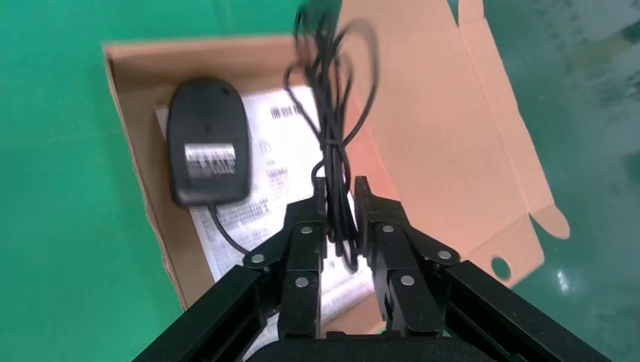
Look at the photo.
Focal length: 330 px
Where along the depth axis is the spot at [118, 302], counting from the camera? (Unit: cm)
23.1
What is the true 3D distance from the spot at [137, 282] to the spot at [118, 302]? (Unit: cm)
1.7
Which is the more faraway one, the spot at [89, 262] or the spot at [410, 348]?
spot at [89, 262]
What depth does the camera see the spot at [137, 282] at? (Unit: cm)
24.0
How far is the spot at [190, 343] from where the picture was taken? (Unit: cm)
7.0
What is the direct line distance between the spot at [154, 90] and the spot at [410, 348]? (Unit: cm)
26.2
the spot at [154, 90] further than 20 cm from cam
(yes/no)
yes
